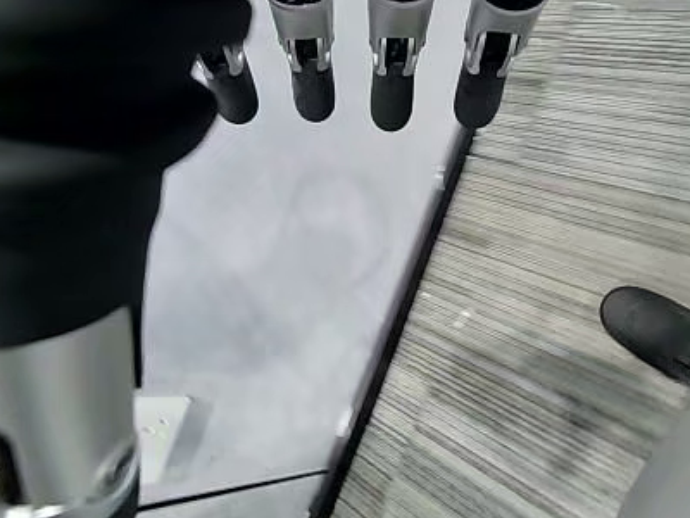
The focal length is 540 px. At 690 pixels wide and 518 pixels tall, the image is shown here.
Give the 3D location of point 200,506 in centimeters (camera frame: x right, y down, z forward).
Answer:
(-14.2, 24.3, 54.9)

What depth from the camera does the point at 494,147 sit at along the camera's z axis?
0.712m

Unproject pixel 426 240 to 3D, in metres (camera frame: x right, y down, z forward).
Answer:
(0.106, -0.024, 0.705)

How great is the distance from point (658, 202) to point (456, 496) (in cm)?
40.0

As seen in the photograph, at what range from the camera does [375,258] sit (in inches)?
24.94

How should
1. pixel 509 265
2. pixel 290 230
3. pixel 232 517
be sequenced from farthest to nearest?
pixel 509 265 → pixel 232 517 → pixel 290 230

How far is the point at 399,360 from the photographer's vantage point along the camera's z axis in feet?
2.386

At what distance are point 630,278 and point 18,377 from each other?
628 mm

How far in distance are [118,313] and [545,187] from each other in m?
0.658

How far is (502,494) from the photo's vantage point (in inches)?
24.26

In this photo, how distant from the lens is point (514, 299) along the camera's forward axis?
0.656 metres

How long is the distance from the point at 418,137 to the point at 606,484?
415 millimetres

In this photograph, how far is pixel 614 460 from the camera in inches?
22.07

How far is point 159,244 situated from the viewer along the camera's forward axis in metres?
0.415

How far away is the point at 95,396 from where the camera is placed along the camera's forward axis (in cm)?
7.3

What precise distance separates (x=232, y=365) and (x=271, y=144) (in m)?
0.208

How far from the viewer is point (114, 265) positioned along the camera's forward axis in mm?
68

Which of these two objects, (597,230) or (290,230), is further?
(597,230)

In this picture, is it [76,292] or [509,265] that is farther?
[509,265]

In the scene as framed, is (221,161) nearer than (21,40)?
No

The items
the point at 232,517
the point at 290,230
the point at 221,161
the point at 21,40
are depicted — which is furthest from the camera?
the point at 232,517

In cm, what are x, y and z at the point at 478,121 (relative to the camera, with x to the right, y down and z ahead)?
(4.2, -4.3, 17.1)

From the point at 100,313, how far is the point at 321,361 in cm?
56.0
